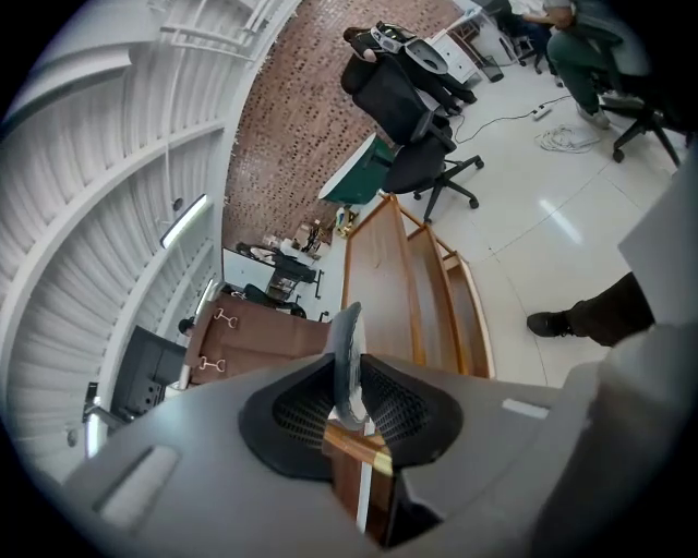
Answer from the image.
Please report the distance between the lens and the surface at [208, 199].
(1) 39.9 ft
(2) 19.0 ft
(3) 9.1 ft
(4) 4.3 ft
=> (3)
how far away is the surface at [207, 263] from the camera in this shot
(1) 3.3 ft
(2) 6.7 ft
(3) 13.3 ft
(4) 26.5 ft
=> (3)
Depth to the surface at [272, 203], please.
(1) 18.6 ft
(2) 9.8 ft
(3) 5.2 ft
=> (2)
